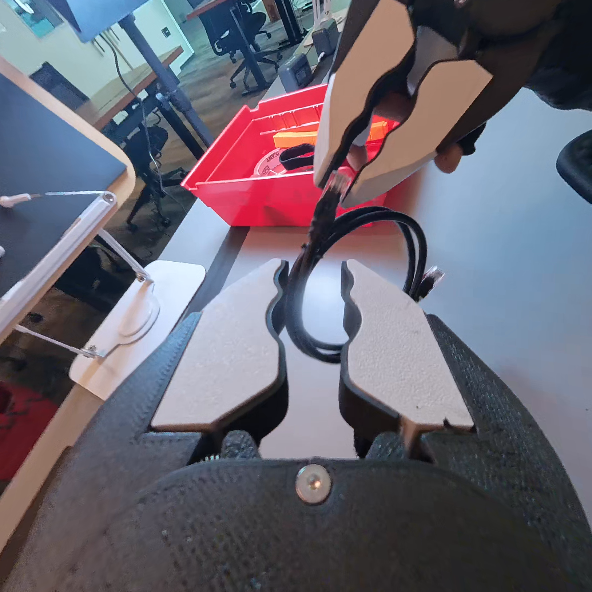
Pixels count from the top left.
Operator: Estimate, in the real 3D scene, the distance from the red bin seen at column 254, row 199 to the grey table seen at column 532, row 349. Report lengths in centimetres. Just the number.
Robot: 36.2
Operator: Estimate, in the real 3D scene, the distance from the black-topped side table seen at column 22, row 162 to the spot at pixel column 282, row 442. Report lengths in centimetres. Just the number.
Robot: 41.1
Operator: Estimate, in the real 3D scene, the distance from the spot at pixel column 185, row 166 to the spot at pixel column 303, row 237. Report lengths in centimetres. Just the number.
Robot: 276.3
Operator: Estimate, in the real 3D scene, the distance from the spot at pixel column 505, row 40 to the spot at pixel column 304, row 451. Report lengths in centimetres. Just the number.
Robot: 31.3
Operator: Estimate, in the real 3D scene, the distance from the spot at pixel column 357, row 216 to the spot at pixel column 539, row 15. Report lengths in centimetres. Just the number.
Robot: 11.9
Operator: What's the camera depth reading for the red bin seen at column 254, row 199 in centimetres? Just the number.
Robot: 41.5
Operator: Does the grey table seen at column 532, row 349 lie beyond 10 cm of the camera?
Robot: yes
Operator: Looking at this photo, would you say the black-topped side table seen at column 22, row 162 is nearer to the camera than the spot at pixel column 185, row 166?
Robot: yes
